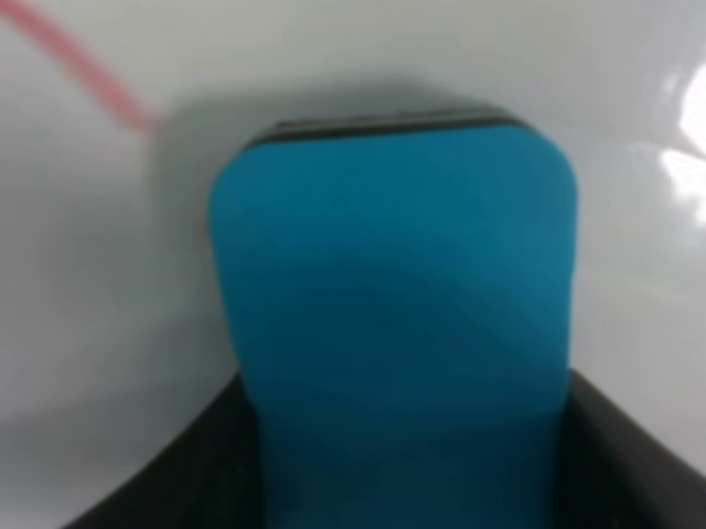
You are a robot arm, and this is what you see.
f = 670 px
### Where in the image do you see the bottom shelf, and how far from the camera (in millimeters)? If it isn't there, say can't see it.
can't see it

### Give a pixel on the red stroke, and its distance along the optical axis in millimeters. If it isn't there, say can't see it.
(x=99, y=79), 106 mm

